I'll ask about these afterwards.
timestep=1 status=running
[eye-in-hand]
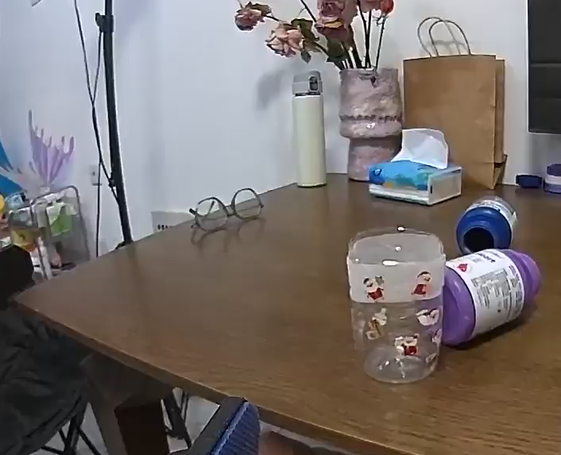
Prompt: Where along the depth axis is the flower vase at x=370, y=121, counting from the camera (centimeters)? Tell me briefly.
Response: I'd estimate 95.9 cm.

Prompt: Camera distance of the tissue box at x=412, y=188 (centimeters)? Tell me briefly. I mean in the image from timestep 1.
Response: 78.1 cm from the camera.

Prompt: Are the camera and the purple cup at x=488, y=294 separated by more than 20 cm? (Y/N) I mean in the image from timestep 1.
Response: Y.

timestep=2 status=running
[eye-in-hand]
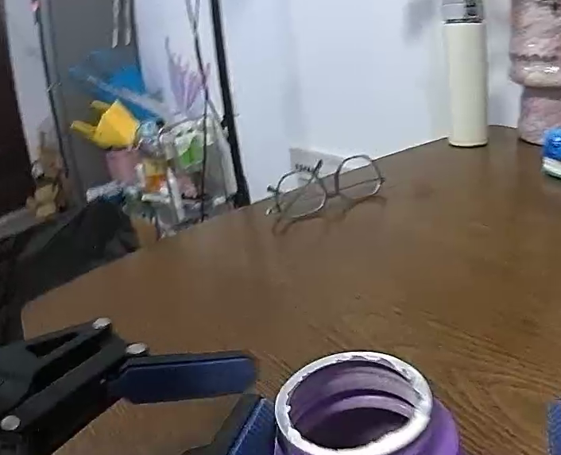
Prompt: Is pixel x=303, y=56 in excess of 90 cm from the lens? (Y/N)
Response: Y.

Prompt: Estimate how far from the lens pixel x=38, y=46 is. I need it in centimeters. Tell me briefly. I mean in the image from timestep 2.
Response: Maybe 355.6 cm.

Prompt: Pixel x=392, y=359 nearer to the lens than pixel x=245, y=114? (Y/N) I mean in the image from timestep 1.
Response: Y.

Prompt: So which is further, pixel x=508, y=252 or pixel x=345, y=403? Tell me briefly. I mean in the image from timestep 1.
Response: pixel x=508, y=252

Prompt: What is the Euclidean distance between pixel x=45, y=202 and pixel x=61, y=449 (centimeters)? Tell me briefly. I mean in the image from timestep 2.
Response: Estimated: 342.8 cm.

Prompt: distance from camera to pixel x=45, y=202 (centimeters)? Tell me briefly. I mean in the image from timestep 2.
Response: 327.4 cm.

